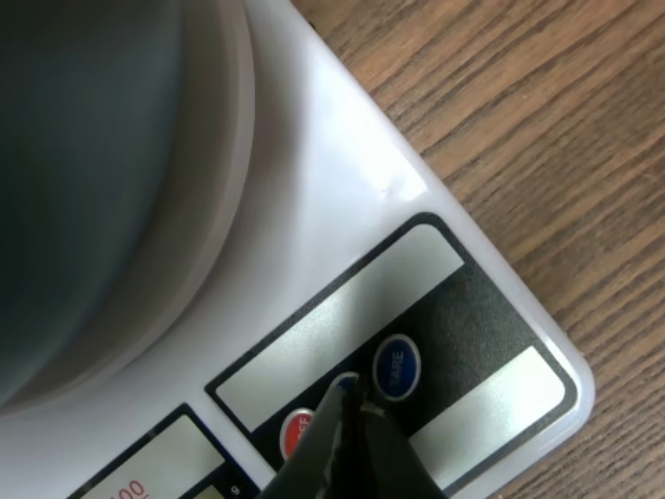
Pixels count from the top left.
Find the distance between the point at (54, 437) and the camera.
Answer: 11.4 cm
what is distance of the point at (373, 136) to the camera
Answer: 10.1 cm
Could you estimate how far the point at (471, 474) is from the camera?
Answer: 10.2 cm
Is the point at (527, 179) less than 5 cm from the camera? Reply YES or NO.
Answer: NO
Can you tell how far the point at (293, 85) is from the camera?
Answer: 10.4 cm
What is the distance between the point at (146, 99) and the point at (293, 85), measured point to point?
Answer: 3.2 cm
